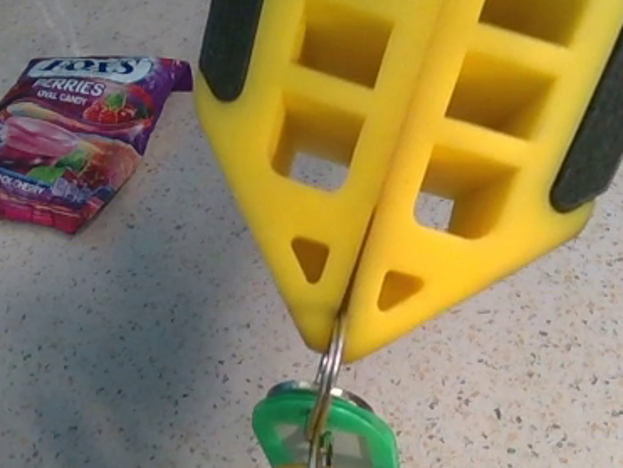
pixel (306, 193) / the snack pouch at (62, 141) distance: 15.1 in
farther from camera (pixel (235, 450) vs pixel (227, 78)): pixel (235, 450)
the snack pouch at (62, 141) observed depth: 16.7 in
pixel (570, 401) depth (from camera): 11.3 in
